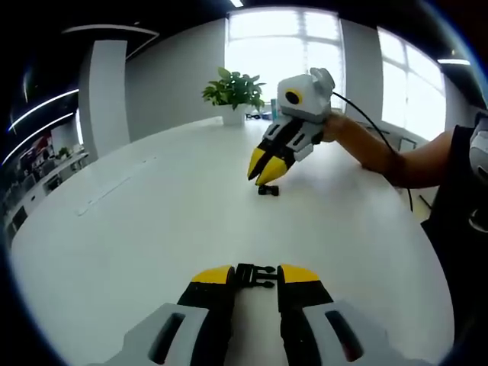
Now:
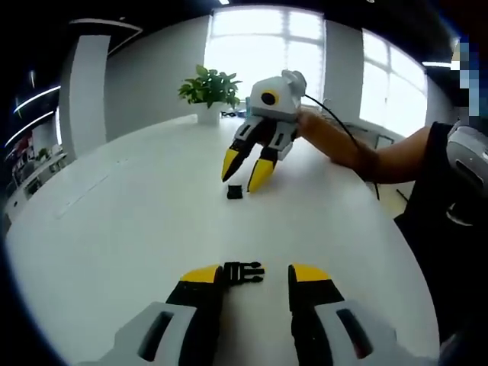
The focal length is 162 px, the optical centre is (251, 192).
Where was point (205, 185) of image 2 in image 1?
[236, 187]
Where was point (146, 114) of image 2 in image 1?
[169, 116]
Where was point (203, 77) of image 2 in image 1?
[226, 79]
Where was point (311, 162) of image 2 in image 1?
[339, 165]
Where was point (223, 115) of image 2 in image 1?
[248, 117]
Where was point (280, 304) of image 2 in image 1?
hidden
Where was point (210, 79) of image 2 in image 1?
[233, 81]
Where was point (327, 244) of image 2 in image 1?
[359, 248]
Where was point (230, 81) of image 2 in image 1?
[254, 83]
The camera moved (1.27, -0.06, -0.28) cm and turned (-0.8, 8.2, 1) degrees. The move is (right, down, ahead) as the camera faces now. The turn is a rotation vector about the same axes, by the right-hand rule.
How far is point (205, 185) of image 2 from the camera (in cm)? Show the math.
Match in image 1: (236, 187)
Lens distortion: small
Corrected for the turn = (236, 187) rotated by (0.8, -8.2, -1) degrees = (212, 185)
Disparity in x = 212 - 205 = 7 px, too small to triangulate
Estimated depth ≈ 24.8 cm
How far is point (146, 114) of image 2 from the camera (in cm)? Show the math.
Match in image 1: (169, 116)
Lens distortion: too large to triangulate
Estimated depth ≈ 205.9 cm
